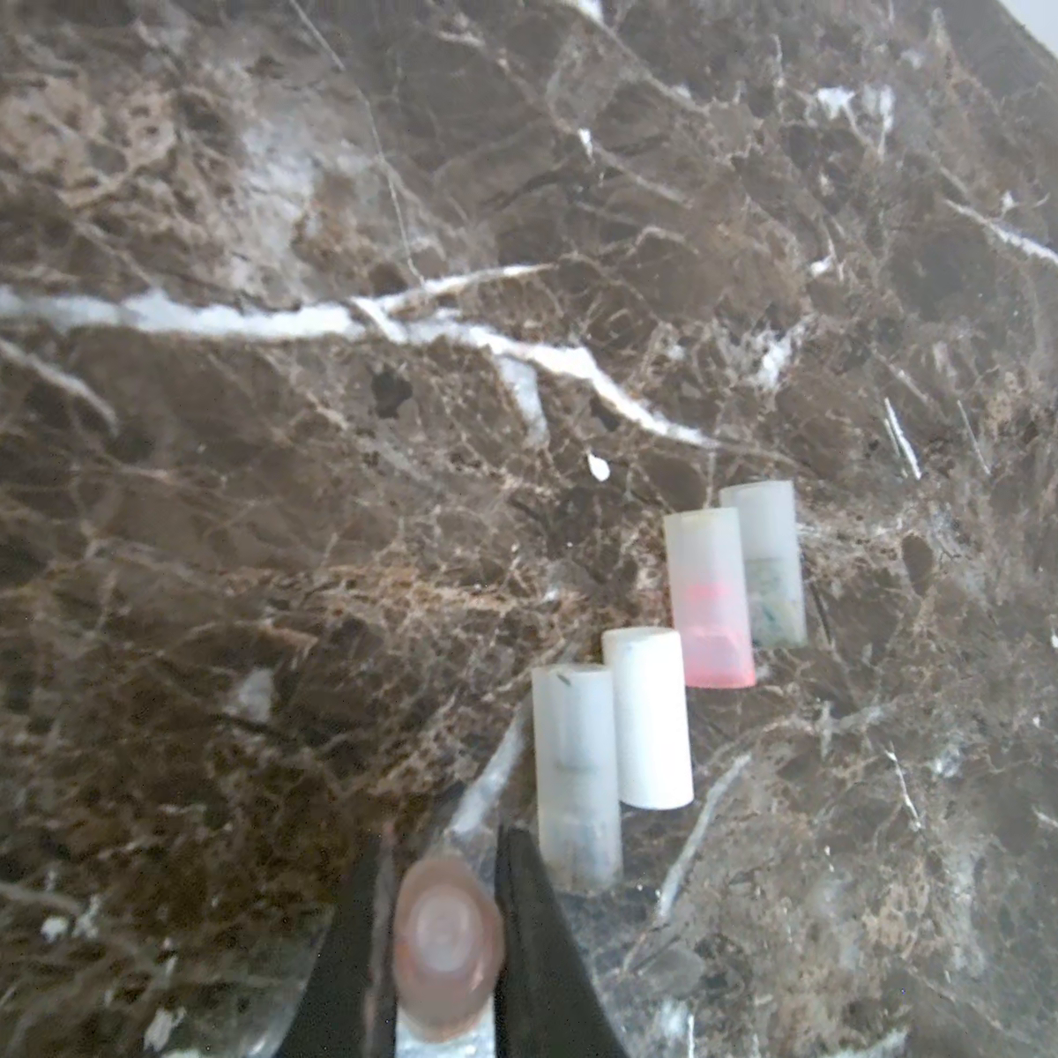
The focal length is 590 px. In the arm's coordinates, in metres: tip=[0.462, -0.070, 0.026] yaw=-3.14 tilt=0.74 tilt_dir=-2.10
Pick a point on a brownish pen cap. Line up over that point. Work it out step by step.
Brownish pen cap: pixel (449, 943)
Spot straight below the gripper: (416, 841)
Offset right in the image ≈ -0.008 m (measured in the arm's xy plane; from this camera angle, the point appears right of the landing spot)
Offset up in the image ≈ -0.002 m
Image right, in the arm's axes = (cos(yaw), sin(yaw)) = (cos(-3.14), sin(-3.14)) = (-1.000, -0.002)
Image up, in the arm's axes = (-sin(yaw), cos(yaw)) = (0.002, -1.000)
Move = offset right · image right + offset up · image up = -0.008 · (-1.000, -0.002) + (-0.002) · (0.002, -1.000) = (0.008, 0.002) m
Target = tip + move = (0.462, -0.070) + (0.008, 0.002) = (0.470, -0.068) m
Length of the move = √(0.008² + 0.002²) = 0.008 m
Lined up to begin with (within 0.02 m)? 0.008 < 0.02, so yes
